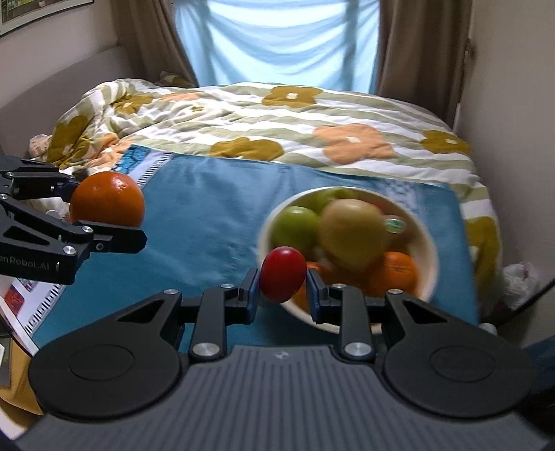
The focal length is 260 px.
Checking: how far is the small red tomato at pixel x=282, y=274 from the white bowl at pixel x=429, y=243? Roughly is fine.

9 in

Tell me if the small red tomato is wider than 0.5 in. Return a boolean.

true

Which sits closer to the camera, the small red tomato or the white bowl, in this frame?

the small red tomato

